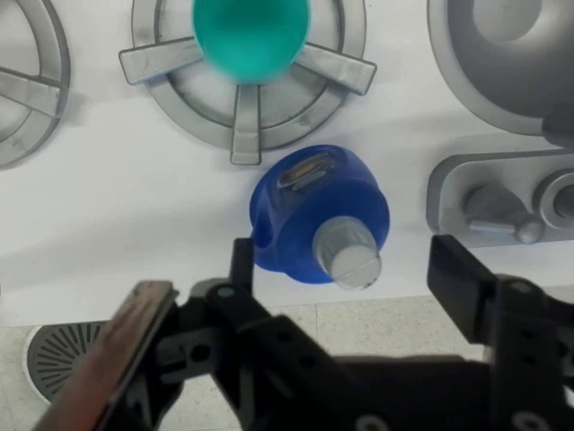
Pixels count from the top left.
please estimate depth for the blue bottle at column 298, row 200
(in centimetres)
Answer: Around 19.4 centimetres
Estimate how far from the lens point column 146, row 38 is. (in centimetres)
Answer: Around 24.3 centimetres
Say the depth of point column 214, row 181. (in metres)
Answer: Around 0.277 metres
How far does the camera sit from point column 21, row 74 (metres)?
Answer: Around 0.230 metres
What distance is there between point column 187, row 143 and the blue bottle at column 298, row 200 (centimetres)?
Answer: Around 10.7 centimetres
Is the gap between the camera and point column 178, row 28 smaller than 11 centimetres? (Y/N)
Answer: N
